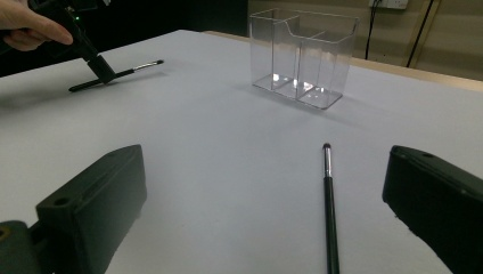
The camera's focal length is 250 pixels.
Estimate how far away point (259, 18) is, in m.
0.319
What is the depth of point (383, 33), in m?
1.313
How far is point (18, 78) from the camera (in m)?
0.456
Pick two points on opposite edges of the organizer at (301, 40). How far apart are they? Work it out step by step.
Actual size ≈ 13.0 cm
Opposite edges: (251, 53), (349, 64)
Size in pixels = √((349 - 251)² + (64 - 53)²) = 99 px
